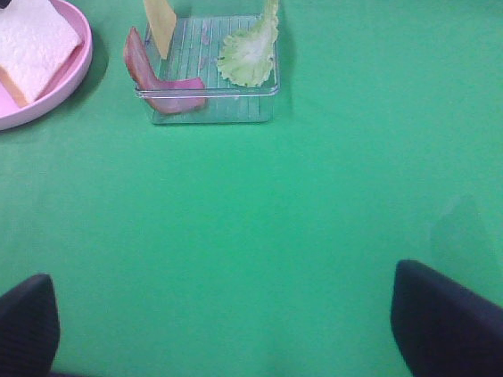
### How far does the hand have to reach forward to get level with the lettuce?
approximately 15.5 in

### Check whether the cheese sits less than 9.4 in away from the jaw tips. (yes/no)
no

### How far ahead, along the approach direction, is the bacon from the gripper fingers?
approximately 12.4 in

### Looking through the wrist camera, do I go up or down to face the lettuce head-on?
up

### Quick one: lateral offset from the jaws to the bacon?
left by 2.5 in

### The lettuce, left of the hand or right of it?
right

